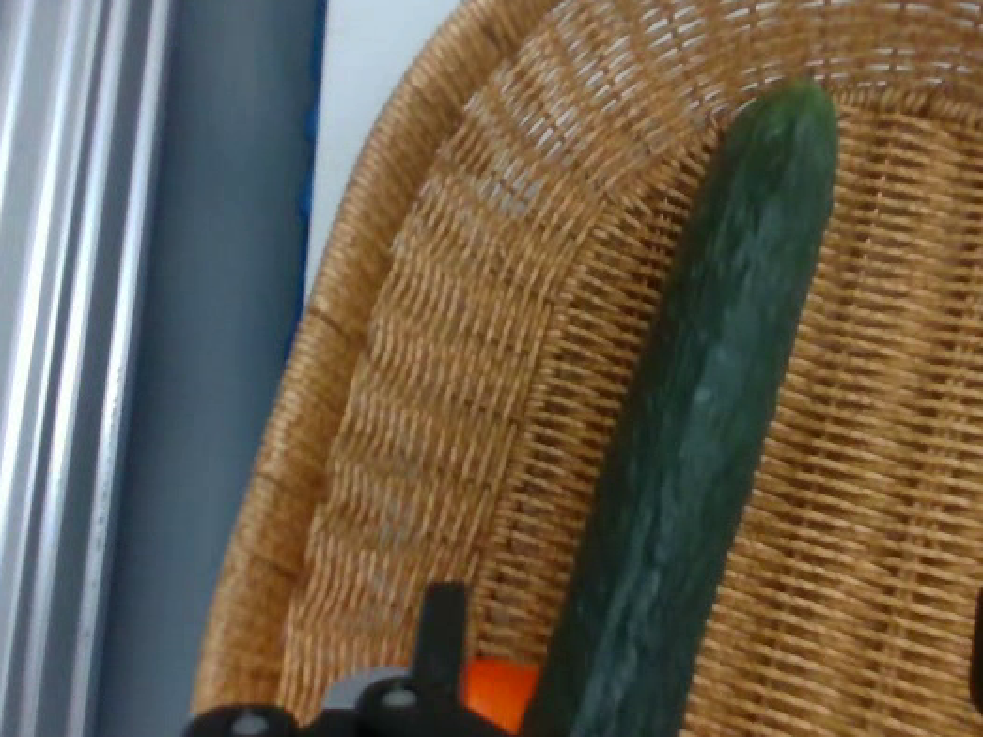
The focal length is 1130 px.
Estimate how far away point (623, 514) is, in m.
0.280
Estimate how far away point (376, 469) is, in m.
0.332
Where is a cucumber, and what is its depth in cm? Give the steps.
Pixel: (685, 450)
Endpoints: (625, 404), (762, 444)
Span in the image = sqrt((762 - 625)^2 + (444 - 404)^2) = 143 px
True span ≈ 3.7 cm
Depth = focal length * true span / span in the image = 1130 * 3.7 / 143 = 29.2 cm
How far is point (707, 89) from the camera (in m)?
0.359
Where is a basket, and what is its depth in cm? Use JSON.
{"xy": [944, 457], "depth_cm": 31.5}
